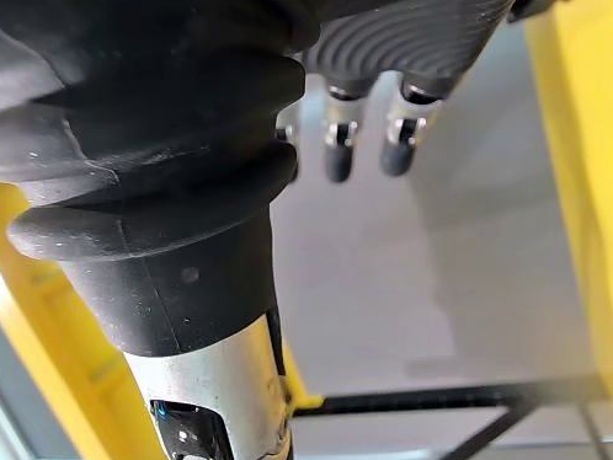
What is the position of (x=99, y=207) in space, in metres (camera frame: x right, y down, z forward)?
(-0.033, -0.004, 0.059)

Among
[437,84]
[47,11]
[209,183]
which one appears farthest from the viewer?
[437,84]

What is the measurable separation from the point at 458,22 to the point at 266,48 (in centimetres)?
6.1

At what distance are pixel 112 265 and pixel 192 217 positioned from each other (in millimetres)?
20

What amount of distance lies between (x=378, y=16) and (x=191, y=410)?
10.3 centimetres

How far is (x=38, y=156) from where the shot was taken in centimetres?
5.1

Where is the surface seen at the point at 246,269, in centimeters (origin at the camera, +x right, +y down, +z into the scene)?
(-1.2, 0.8, 7.7)

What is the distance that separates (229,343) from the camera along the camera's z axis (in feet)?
0.27

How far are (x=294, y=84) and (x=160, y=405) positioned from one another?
0.08m

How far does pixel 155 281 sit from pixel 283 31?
0.05 m

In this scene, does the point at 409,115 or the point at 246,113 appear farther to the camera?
the point at 409,115

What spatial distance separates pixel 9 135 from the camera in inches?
2.01

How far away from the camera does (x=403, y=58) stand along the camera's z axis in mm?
111

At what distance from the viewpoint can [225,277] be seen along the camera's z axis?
74 millimetres

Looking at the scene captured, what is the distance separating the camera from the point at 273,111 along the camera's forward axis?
6.7 cm

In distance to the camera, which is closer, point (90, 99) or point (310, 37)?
point (90, 99)

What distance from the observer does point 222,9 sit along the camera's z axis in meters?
0.05

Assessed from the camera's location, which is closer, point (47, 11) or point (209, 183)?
point (47, 11)

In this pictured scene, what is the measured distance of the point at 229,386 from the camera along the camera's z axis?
85 millimetres

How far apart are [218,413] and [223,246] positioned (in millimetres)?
43

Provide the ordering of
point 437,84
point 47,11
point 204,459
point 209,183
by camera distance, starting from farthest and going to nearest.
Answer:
point 437,84, point 204,459, point 209,183, point 47,11

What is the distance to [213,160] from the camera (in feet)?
0.20

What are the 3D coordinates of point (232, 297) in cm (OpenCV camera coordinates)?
(-1.5, 1.4, 7.7)
